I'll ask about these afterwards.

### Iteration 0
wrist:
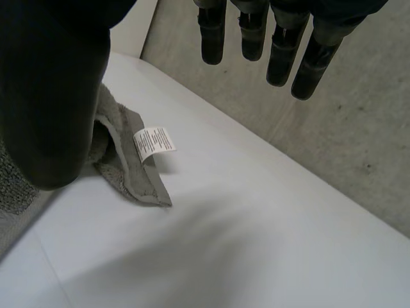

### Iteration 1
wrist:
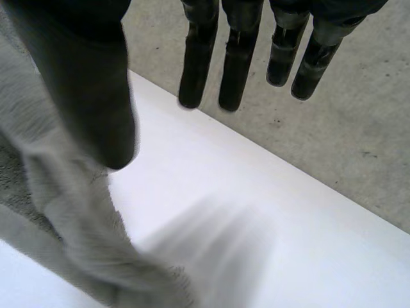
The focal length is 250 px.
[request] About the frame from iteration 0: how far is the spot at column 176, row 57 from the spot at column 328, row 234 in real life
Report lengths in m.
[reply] 0.668 m
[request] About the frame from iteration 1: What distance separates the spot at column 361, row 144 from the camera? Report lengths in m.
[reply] 0.548 m
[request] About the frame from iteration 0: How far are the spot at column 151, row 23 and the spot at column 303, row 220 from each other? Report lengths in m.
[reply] 0.807 m
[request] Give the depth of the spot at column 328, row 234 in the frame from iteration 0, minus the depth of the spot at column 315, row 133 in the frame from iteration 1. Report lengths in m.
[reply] -0.204 m
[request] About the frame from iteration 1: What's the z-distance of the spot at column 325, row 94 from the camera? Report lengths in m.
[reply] 0.564 m
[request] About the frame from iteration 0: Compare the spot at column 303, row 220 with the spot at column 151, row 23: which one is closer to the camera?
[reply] the spot at column 303, row 220
